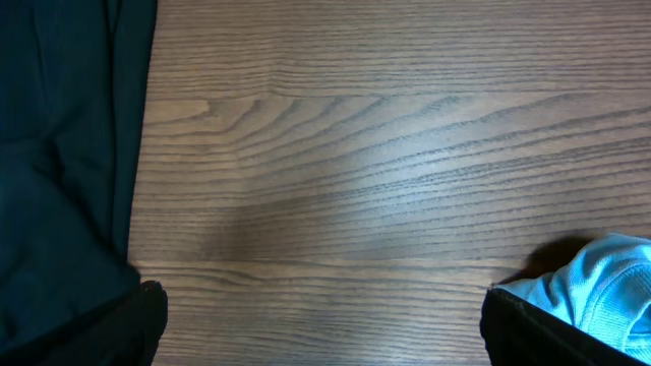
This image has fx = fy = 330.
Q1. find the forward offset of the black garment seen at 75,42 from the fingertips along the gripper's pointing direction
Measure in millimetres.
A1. I'd say 197 millimetres.

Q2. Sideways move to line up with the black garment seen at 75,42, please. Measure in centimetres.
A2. Looks like 18.9 centimetres to the left.

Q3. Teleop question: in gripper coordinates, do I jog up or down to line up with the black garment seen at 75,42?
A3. You'd move up.

